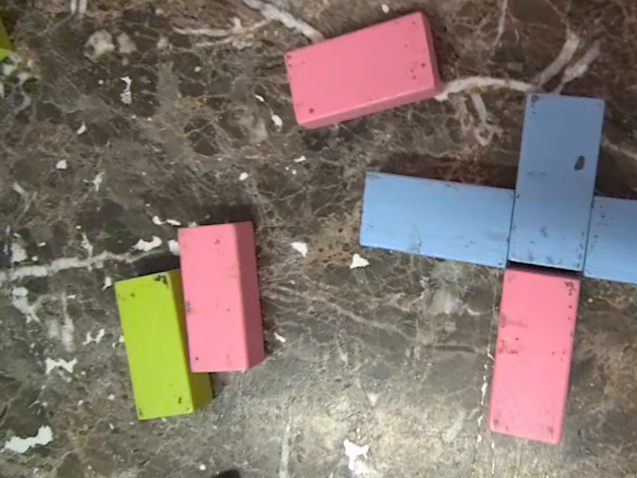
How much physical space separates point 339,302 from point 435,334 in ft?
0.147

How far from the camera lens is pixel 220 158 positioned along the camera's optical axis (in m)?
0.246

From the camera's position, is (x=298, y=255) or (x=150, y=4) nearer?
(x=298, y=255)

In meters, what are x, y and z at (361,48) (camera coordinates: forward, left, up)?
(0.198, -0.018, 0.071)

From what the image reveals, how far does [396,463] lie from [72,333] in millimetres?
174

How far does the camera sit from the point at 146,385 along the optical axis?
25.3cm

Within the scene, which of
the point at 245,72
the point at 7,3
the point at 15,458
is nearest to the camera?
the point at 245,72

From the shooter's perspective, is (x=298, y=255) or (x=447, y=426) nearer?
(x=447, y=426)

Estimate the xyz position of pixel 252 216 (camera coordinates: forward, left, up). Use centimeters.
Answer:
(24.1, 2.7, 1.0)

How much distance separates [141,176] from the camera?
0.264m

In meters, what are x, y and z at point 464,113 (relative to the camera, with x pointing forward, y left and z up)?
(0.196, -0.061, 0.048)

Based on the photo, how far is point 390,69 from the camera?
0.635 feet

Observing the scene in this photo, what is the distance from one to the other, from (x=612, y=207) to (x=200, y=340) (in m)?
0.180

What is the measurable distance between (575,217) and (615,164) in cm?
2.8

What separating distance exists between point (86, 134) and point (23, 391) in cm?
13.0

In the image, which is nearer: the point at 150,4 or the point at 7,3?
the point at 150,4

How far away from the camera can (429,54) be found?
187mm

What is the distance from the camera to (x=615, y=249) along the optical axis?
163 mm

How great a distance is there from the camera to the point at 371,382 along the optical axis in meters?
0.223

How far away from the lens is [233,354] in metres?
0.234

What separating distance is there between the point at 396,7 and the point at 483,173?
75mm

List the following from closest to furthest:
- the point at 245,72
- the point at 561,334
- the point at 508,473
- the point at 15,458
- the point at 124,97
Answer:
the point at 561,334 < the point at 508,473 < the point at 245,72 < the point at 124,97 < the point at 15,458

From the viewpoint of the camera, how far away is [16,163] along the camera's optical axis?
0.294m
